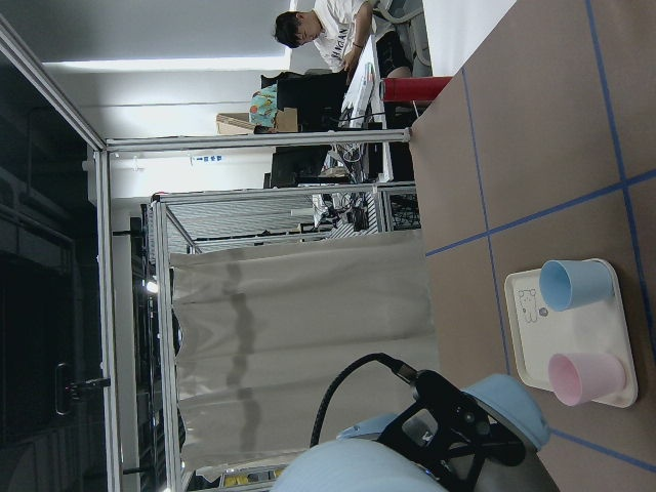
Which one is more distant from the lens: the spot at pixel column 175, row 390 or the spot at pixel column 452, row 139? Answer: the spot at pixel column 175, row 390
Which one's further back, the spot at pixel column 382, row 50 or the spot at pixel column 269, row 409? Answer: the spot at pixel column 382, row 50
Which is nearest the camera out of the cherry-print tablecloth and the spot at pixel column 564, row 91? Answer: No cherry-print tablecloth in view, so I can't say.
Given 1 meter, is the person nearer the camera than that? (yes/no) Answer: no
